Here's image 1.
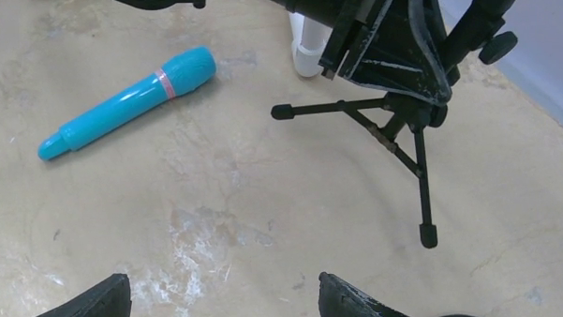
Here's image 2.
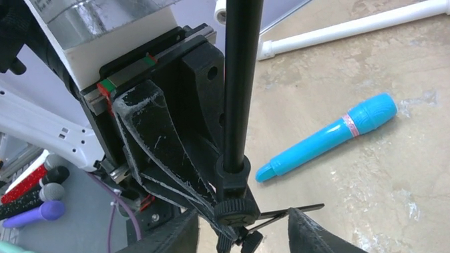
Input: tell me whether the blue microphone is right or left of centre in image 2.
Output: right
